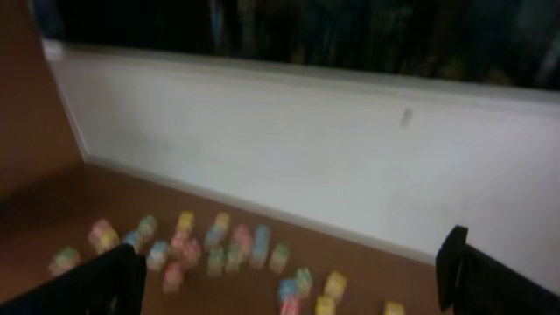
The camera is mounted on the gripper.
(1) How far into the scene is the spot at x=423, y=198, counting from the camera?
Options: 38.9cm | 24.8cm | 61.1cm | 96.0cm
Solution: 61.1cm
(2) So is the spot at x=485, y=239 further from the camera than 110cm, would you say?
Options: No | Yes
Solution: No
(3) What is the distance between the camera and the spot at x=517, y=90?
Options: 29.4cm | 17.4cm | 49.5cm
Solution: 49.5cm
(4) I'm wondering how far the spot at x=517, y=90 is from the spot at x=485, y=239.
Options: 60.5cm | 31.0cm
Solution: 31.0cm
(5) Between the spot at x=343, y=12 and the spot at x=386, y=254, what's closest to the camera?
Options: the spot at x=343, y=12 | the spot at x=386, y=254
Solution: the spot at x=343, y=12
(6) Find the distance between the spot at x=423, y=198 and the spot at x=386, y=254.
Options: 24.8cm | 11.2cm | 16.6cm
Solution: 16.6cm
